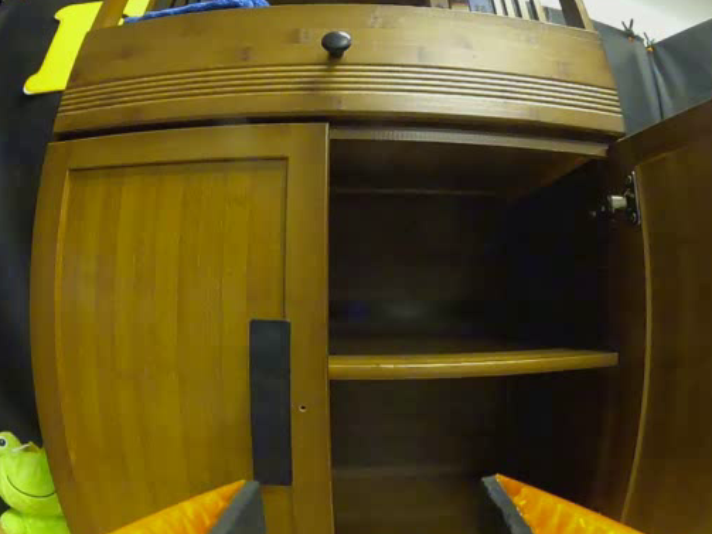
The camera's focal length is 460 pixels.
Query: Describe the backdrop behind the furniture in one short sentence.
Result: The furniture stands in front of a dark, nearly black backdrop, with a pale area at the top right.
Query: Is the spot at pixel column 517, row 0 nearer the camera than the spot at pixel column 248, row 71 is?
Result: no
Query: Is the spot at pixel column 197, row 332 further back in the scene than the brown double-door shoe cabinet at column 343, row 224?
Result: no
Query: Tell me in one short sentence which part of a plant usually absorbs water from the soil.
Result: A plant's roots usually absorb water from the soil.
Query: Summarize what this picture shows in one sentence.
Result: A gripper with orange-covered fingers faces a brown wooden cabinet whose right door is open, showing a shelf inside, while a green frog-like toy sits at the lower left.
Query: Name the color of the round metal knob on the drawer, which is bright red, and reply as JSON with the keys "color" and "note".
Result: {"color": "black", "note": "The round knob on the drawer is black, not bright red."}
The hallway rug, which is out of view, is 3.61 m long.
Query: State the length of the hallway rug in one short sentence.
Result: The hallway rug is 3.61 m long.
